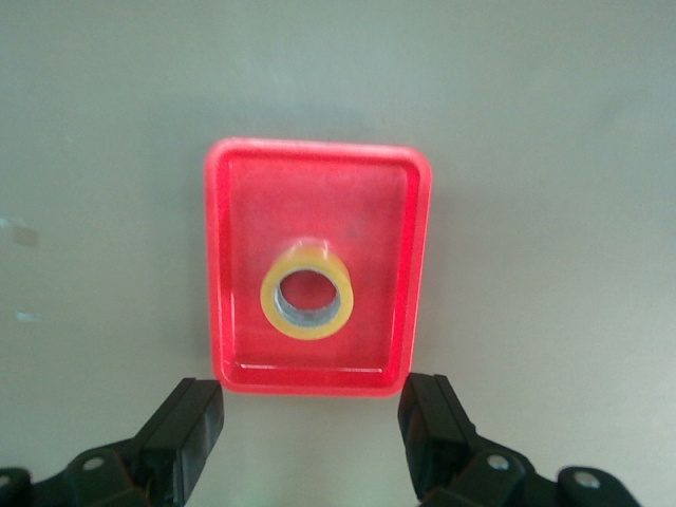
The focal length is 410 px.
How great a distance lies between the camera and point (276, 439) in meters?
0.613

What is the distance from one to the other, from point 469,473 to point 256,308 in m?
0.456

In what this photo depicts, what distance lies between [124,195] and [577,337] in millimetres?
643

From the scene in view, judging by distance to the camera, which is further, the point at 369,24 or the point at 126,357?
the point at 126,357

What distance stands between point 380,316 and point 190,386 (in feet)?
1.281

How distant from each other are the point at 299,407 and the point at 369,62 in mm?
474

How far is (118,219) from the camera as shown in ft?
1.697

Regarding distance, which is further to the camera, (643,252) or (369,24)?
(643,252)

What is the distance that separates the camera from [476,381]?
23.42 inches

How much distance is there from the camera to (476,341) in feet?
1.893

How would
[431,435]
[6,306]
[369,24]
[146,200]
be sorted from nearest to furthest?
[431,435] → [369,24] → [146,200] → [6,306]

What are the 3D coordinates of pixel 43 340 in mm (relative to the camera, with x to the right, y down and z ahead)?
(-411, 118, 560)

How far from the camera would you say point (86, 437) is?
0.604 meters

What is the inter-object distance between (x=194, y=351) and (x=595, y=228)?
568 millimetres

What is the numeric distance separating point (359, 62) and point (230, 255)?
283 mm

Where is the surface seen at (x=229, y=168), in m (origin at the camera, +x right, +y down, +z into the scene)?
(-0.135, -0.106, 0.498)

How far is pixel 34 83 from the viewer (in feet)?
1.547

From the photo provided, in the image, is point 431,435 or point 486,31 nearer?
point 431,435

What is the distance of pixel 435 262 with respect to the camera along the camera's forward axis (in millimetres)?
544

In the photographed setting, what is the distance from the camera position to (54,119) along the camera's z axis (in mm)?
483

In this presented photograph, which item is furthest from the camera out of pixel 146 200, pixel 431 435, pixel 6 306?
pixel 6 306

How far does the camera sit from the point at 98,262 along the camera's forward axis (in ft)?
1.746

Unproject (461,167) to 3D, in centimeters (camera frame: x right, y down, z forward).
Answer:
(15.1, -11.0, 51.0)
